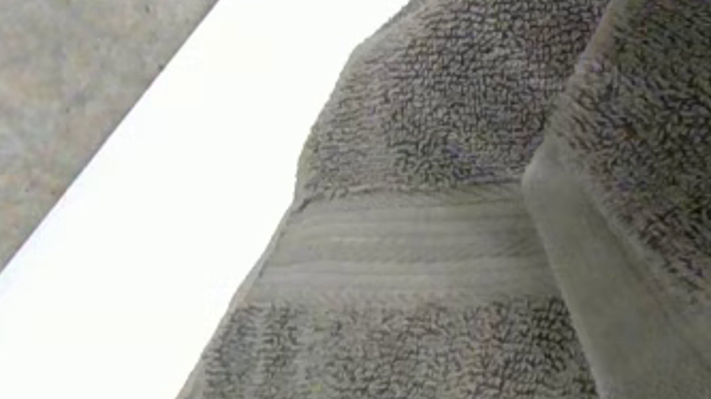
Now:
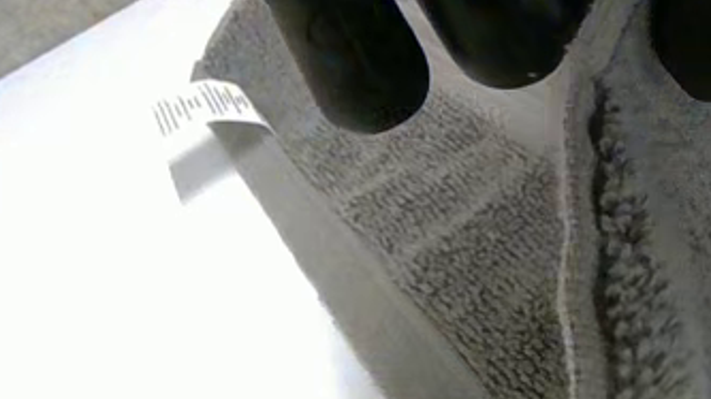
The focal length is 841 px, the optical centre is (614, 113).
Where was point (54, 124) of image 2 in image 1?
[53, 328]
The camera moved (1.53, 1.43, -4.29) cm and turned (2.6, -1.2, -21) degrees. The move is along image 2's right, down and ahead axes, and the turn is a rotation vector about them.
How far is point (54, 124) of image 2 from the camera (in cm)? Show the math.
In image 1: (53, 328)
Lens distortion: too large to triangulate
Estimated depth: about 48.1 cm
